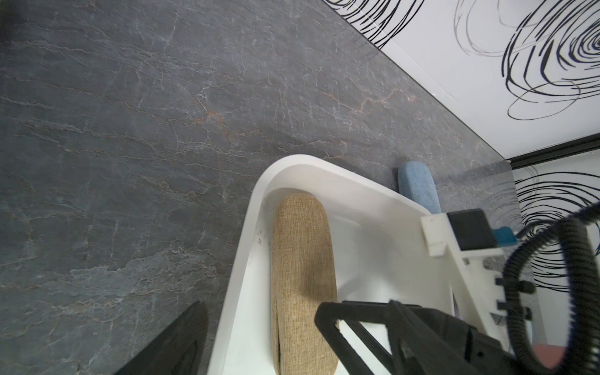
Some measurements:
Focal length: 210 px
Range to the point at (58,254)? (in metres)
approx. 0.146 m
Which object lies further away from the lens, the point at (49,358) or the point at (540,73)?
the point at (540,73)
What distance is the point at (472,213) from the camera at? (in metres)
approx. 0.179 m
